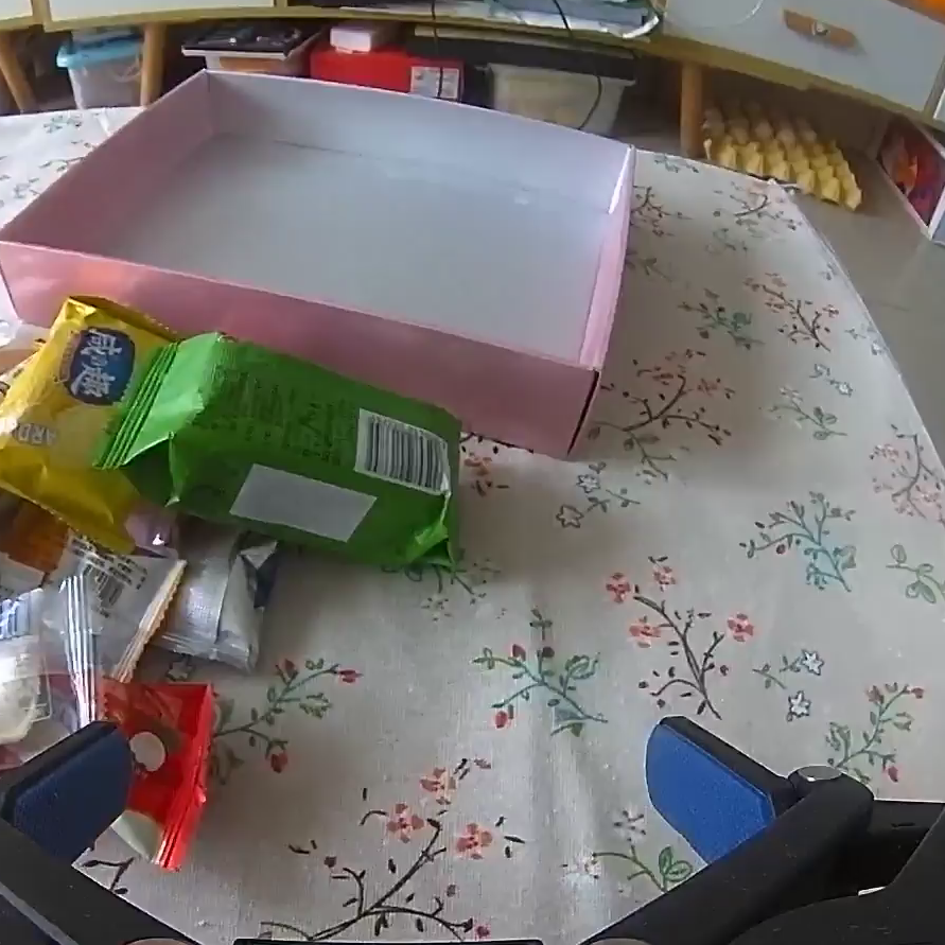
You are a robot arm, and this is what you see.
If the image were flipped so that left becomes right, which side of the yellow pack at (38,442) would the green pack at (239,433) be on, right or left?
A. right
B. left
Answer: B
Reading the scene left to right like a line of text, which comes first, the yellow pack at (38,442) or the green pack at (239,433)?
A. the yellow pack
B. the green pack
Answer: A
